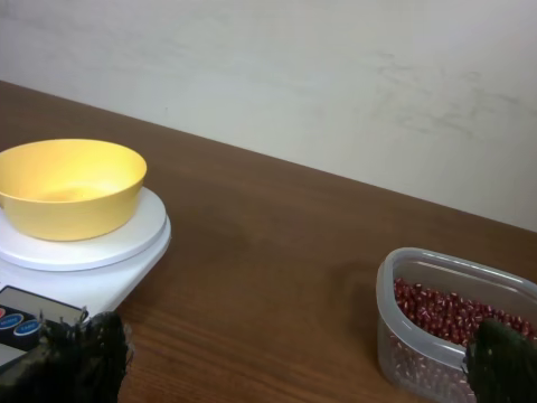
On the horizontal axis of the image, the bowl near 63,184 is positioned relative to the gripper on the left.
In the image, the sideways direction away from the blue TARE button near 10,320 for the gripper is right.
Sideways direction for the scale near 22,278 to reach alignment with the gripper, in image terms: right.
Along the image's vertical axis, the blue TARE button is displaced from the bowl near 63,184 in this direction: down.
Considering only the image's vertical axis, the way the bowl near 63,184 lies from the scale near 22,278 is up.
